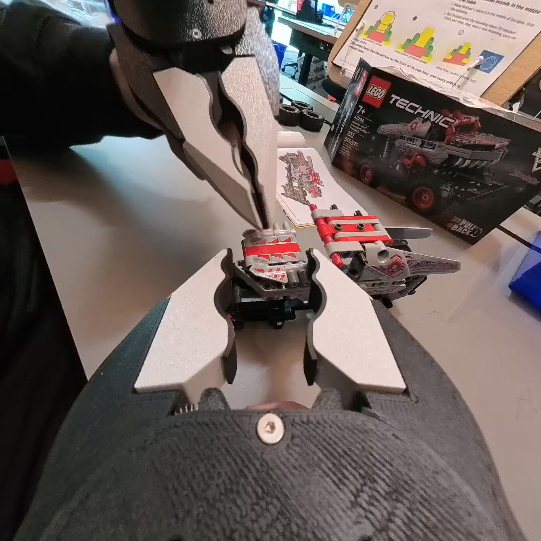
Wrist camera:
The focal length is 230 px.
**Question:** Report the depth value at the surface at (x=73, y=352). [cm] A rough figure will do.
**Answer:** 18 centimeters

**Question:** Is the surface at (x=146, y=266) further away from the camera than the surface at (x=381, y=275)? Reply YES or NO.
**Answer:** YES

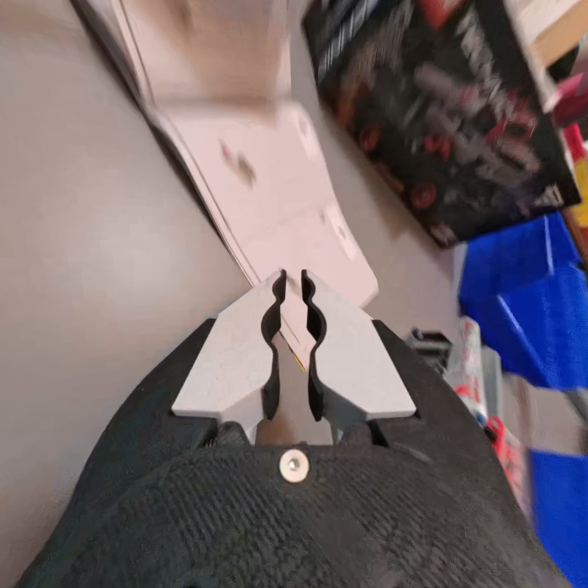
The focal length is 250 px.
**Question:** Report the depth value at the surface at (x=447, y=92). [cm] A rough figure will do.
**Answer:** 22 centimeters

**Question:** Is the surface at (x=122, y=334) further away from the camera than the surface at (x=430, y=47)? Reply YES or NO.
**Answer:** NO

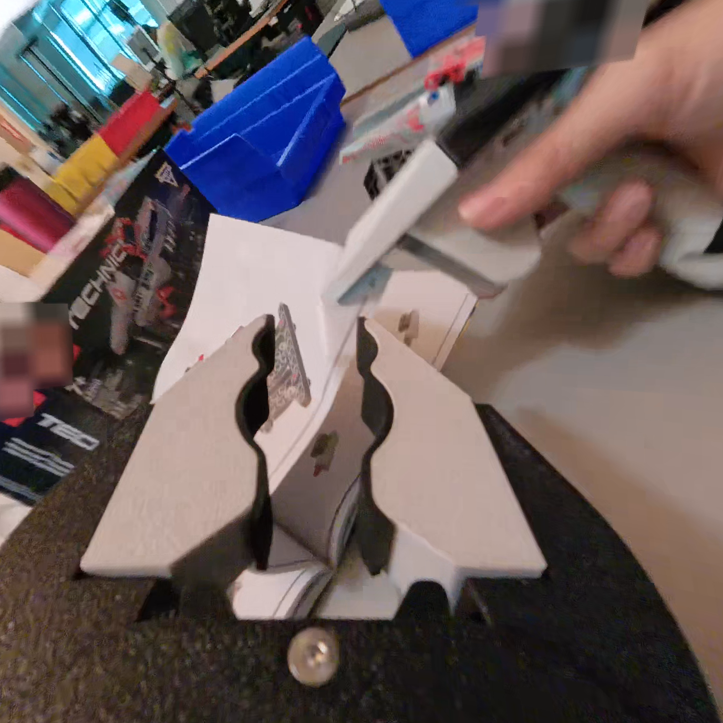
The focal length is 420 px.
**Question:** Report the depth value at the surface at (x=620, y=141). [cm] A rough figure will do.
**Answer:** 15 centimeters

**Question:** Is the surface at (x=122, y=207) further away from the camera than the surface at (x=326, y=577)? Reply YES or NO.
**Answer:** YES

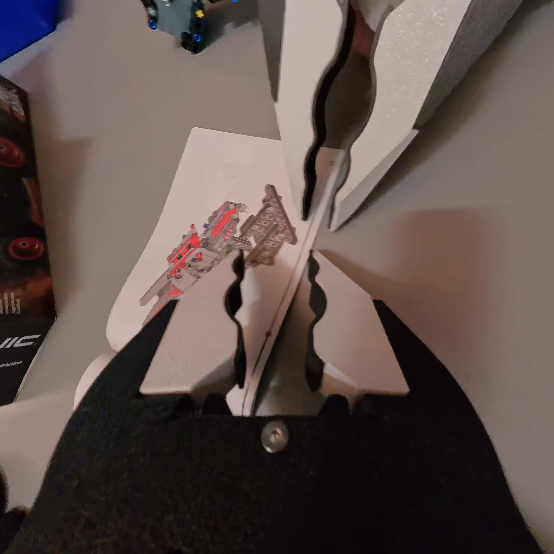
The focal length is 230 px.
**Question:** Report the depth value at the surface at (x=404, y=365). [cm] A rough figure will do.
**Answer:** 7 centimeters

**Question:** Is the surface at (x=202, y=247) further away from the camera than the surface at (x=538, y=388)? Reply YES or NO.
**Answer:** YES

